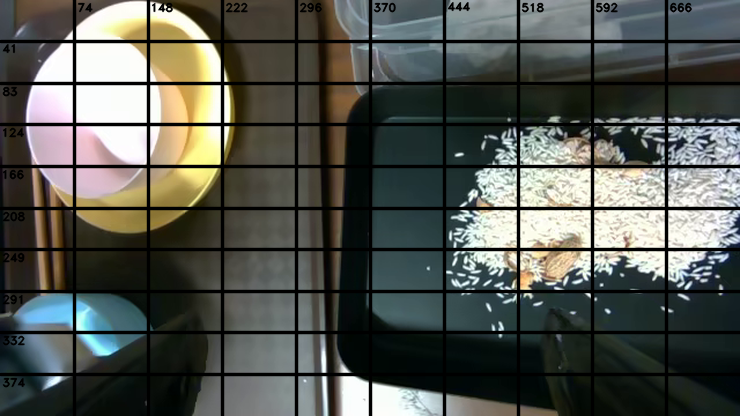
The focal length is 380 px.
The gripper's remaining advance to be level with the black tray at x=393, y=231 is 0.167 m.
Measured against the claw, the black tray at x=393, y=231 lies right.
